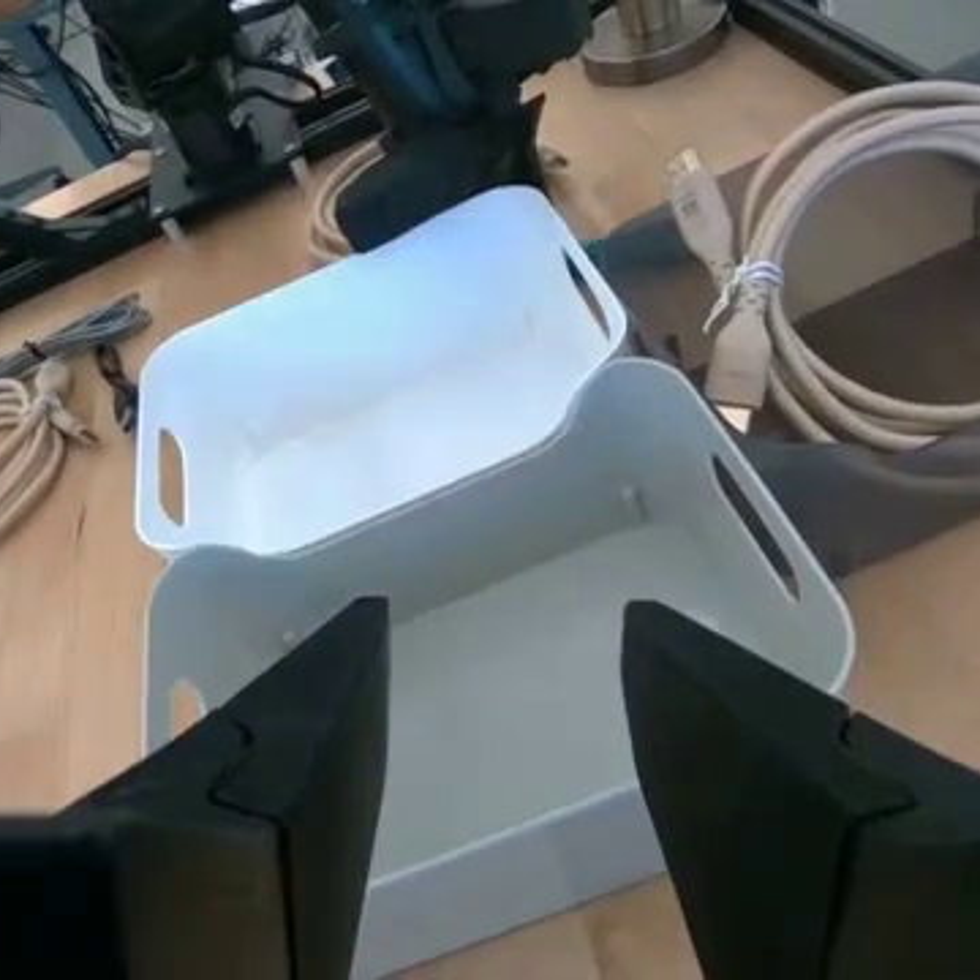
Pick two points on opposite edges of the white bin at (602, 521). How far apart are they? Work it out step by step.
Actual size ≈ 14.2 cm
Edges: (417, 501), (595, 895)
Size in pixels = √((595 − 417)² + (895 − 501)²) = 432 px
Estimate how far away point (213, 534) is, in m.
0.407
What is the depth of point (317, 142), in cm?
66.2
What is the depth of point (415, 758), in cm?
31.7
